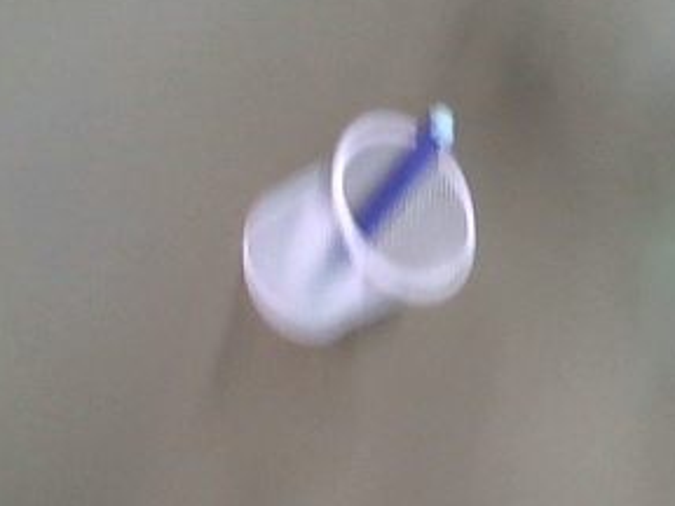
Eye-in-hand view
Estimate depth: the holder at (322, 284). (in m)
0.477
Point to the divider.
not visible
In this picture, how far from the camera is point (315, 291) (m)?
0.482
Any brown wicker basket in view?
no
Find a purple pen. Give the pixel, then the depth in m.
(404, 179), 0.446m
